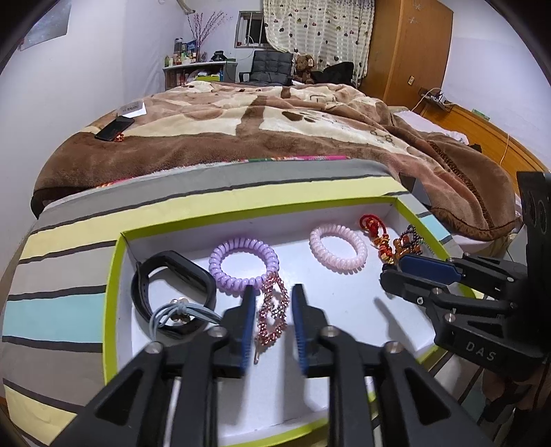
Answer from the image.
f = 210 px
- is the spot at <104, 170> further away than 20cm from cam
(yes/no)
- yes
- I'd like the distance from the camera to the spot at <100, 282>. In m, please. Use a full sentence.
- Relative to the camera, the spot at <100, 282> sits at a depth of 0.133m.
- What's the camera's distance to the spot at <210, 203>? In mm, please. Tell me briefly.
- The spot at <210, 203> sits 213mm from the camera.
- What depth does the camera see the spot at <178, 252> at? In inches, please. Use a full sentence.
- The distance between the lens and the spot at <178, 252> is 6.2in.
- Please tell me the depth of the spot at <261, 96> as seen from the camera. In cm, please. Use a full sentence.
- Seen from the camera, the spot at <261, 96> lies at a depth of 84.2cm.
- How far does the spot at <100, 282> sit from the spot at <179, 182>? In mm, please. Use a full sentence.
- In the real scene, the spot at <179, 182> and the spot at <100, 282> are separated by 147mm, point to point.
